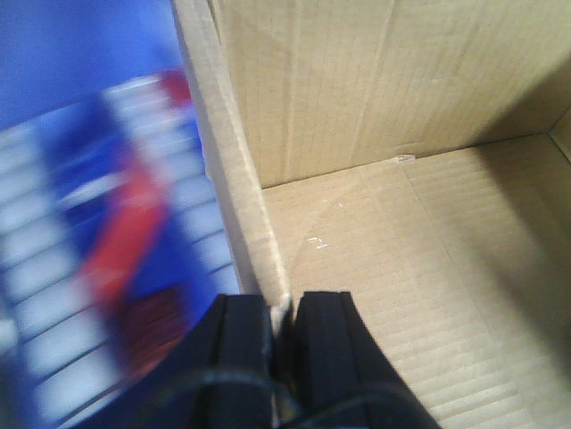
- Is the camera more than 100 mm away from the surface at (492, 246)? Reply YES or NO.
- YES
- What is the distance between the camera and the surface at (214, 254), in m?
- 0.39 m
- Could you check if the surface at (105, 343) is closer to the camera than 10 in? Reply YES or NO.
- NO
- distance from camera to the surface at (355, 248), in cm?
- 31 cm
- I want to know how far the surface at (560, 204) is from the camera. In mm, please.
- 356 mm
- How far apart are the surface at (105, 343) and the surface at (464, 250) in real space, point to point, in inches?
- 11 in
